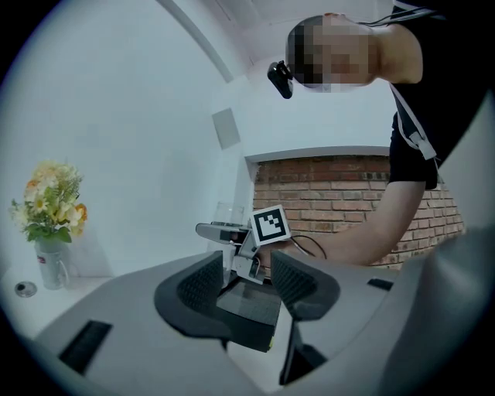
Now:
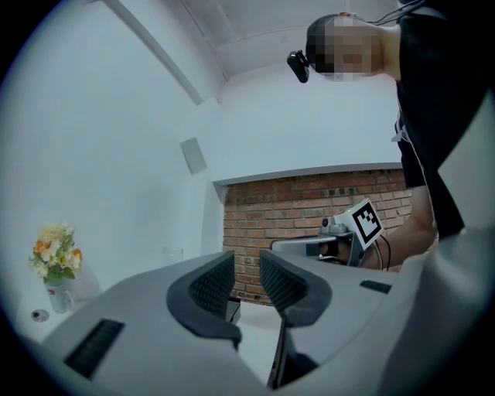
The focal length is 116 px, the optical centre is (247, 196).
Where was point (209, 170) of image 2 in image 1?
[243, 144]
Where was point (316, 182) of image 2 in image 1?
[354, 164]
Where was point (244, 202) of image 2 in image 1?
[276, 181]
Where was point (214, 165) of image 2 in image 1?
[246, 140]
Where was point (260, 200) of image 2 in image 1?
[295, 179]
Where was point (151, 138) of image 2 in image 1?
[183, 105]
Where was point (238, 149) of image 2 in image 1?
[273, 125]
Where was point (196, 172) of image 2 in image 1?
[227, 147]
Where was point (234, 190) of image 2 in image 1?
[266, 169]
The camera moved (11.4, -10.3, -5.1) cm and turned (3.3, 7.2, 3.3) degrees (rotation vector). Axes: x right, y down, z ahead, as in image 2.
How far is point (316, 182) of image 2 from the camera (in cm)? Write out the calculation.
Same point in image 1: (354, 164)
Lens distortion: too large to triangulate
Depth by eye ≈ 67.2 cm
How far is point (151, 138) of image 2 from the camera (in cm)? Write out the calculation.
Same point in image 1: (183, 105)
Lens distortion: too large to triangulate
Depth by eye ≈ 48.1 cm
